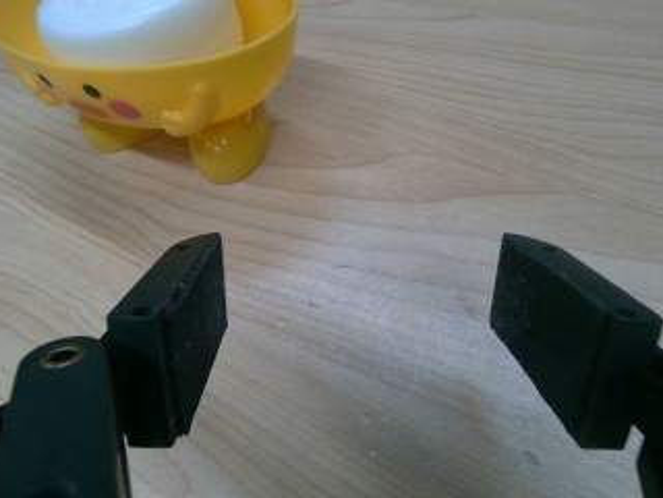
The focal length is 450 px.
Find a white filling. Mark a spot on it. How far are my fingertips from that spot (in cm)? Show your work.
Where the fingertips would meet: at (358, 275), depth ≈ 11.2 cm
White filling: at (137, 25), depth ≈ 13.2 cm
Ahead = object depth - fingertip depth = 13.2 - 11.2 = 2.0 cm
Right of the fingertips ≈ -6.3 cm
Down from the fingertips ≈ -7.2 cm
Distance = sqrt(ahead^2 + right^2 + down^2) = sqrt(2.0^2 + (-6.3)^2 + (-7.2)^2) = 9.8 cm
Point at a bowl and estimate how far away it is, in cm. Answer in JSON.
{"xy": [148, 88], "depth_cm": 13.3}
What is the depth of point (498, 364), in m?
0.125
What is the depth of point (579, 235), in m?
0.143
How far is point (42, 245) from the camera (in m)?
0.172
